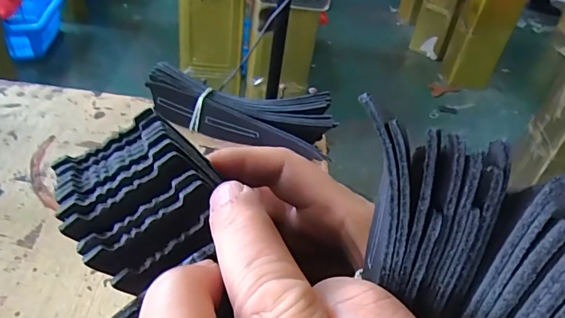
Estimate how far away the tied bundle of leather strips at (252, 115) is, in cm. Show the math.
Endpoints: (150, 92), (337, 126)
Actual span ≈ 18.8 cm
Apparent span = √((337 - 150)² + (126 - 92)²) = 190 px
Focal length ≈ 440 px
Depth = focal length × actual span / apparent span = 440 × 18.8 / 190 = 43.5 cm
